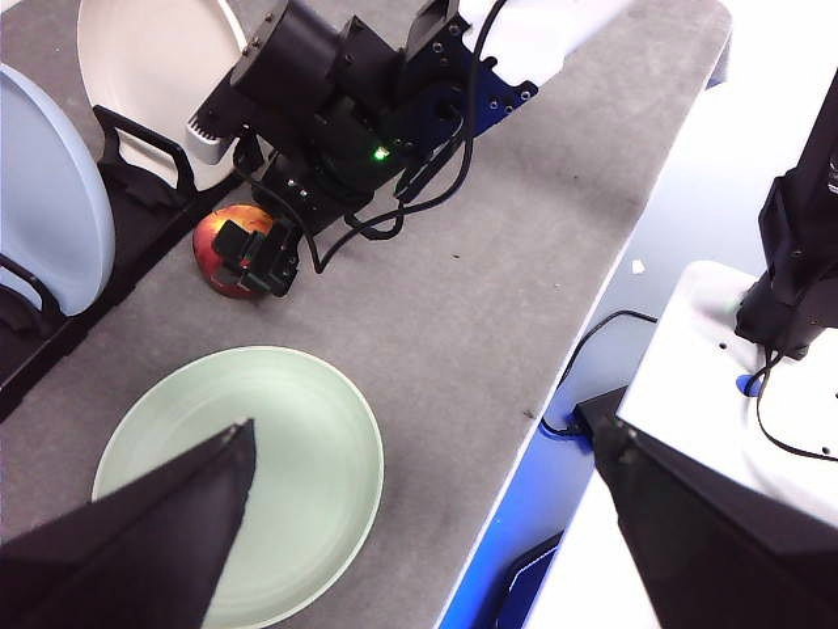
Question: Relative to the gripper, where exactly is the green plate seen at 304,478: left/right, above/below, ahead/behind, in m? Use signs: + is right and down and forward.
Answer: [-0.090, 0.192, 0.250]

Question: Starting from the current fingertip position, how should the arm move in the gripper frame to reach the blue plate seen at 46,184, in m? Use signs: + is right and down and forward.
Answer: [-0.290, -0.006, 0.344]

Question: What left-right shift would put the TCP in line with the apple seen at 208,233, in m? Use signs: + is right.
Answer: -0.174

Question: Distance from the jaw tips to the apple seen at 208,233 along the approach axis, in m?
Answer: 0.351

